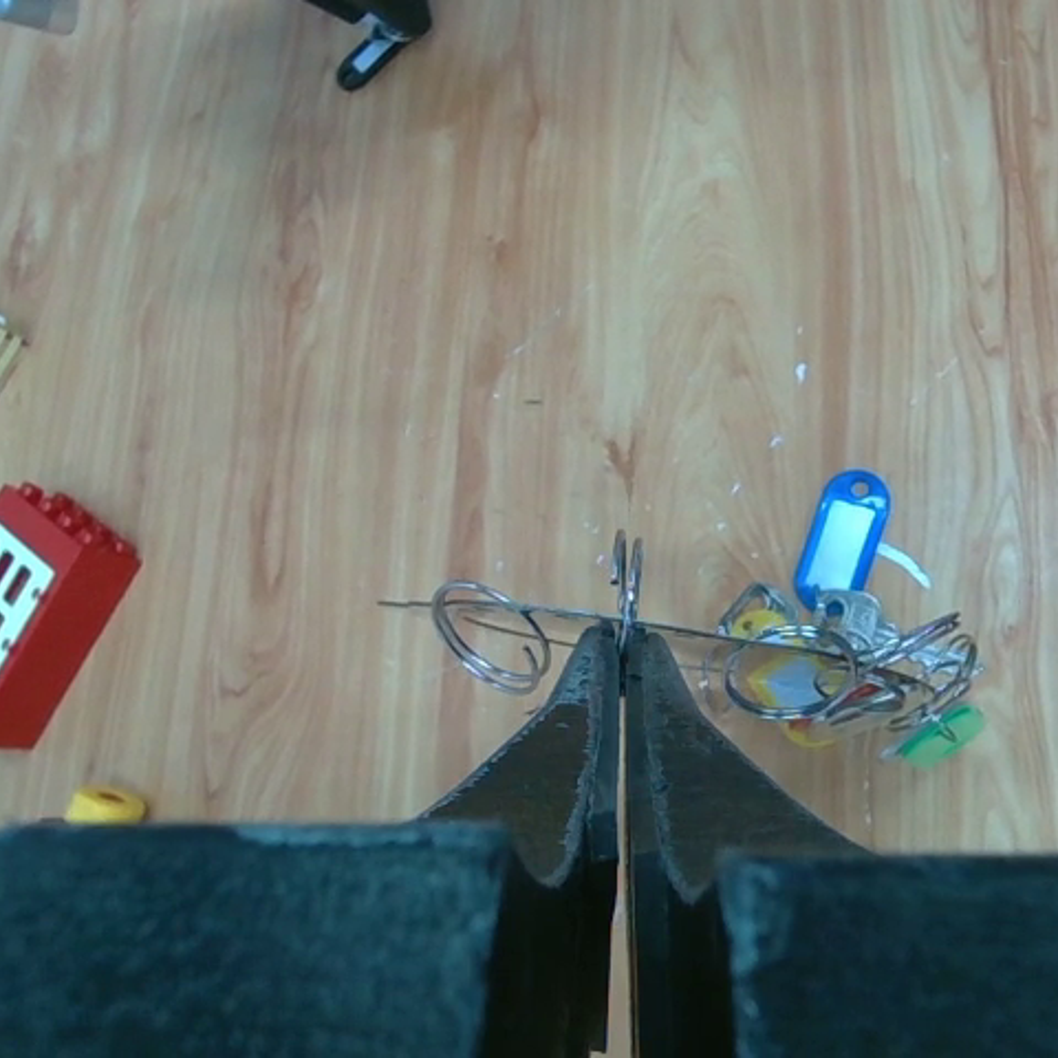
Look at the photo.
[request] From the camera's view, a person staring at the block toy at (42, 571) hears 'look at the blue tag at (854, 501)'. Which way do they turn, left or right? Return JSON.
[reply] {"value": "right"}
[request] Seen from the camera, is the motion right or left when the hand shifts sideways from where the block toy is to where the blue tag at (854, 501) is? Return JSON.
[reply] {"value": "right"}
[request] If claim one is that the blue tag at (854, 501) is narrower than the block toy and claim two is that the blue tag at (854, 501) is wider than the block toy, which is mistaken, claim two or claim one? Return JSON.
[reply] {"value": "claim two"}
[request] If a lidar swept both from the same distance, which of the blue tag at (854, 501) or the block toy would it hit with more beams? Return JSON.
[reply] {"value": "the block toy"}
